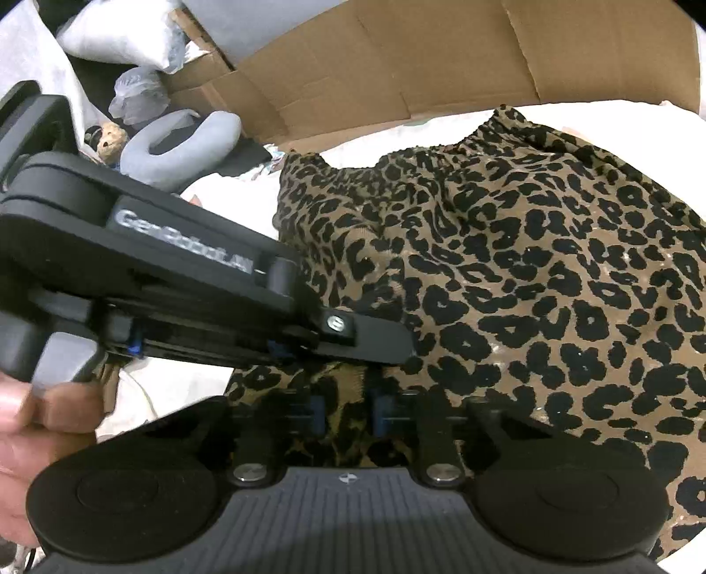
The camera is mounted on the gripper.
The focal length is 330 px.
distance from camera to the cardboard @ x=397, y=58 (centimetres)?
The cardboard @ x=397, y=58 lies at roughly 34.9 centimetres from the camera.
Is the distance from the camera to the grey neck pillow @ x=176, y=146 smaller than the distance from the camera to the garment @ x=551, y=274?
no
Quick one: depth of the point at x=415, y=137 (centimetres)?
Relative to the camera, the point at x=415, y=137 sits at a depth of 35.2 centimetres.
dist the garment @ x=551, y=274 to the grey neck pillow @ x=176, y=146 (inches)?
As the crow flies, the garment @ x=551, y=274 to the grey neck pillow @ x=176, y=146 is 26.3 inches.
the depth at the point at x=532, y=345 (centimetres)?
The range from the camera to the point at x=532, y=345 is 15.3 centimetres.
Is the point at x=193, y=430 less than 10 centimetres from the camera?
yes
